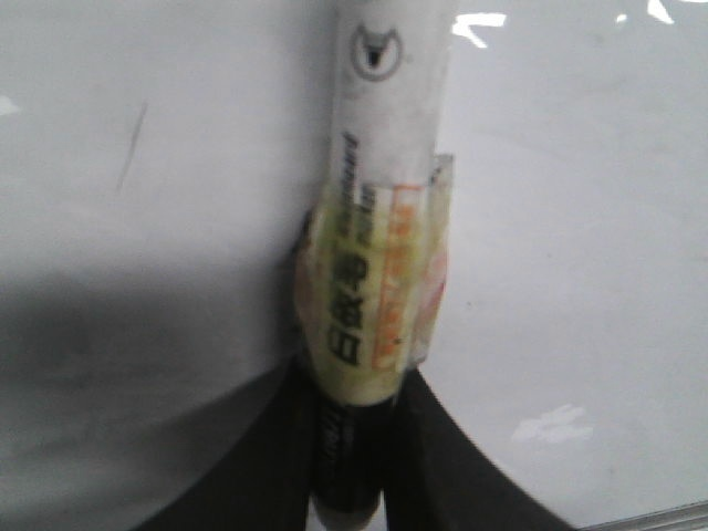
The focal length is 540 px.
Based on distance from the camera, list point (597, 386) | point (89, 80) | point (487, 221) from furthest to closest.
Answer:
point (597, 386) → point (487, 221) → point (89, 80)

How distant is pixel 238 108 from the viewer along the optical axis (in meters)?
0.089

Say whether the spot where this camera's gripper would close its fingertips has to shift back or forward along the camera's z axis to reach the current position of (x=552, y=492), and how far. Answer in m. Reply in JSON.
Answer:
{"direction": "forward", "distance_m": 0.022}

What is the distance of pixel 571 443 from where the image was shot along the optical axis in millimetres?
132

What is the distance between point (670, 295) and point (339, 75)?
0.090m

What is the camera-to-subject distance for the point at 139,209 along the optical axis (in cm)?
9.2

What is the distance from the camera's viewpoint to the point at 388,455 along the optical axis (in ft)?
0.318

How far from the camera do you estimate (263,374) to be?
4.27 inches

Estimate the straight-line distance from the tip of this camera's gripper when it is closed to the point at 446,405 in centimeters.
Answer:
2.2

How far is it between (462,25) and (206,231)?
55 millimetres

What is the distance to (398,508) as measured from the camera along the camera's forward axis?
92mm

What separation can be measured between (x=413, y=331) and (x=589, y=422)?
6.7cm

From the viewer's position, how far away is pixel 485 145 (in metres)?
0.098

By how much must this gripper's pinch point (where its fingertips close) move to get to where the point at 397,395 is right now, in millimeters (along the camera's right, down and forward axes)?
(8, -7, -22)

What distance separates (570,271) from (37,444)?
0.111 meters

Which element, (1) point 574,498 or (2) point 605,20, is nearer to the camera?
(2) point 605,20

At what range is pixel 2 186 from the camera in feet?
0.291

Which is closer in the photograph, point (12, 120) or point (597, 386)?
point (12, 120)

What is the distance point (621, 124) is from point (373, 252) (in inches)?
2.20

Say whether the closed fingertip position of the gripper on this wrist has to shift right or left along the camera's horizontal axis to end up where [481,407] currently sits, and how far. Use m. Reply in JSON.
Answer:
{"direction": "right", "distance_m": 0.029}

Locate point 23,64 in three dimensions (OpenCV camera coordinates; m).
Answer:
(-0.049, -0.027, 0.082)

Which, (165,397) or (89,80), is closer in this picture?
(89,80)

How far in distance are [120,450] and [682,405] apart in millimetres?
129

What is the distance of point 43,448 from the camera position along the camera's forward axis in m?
0.108

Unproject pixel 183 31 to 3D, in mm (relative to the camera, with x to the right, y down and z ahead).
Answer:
(-26, -33, 85)

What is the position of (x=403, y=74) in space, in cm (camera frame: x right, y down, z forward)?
(0.6, -2.1, 6.9)

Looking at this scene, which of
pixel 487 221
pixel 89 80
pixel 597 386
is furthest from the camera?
pixel 597 386
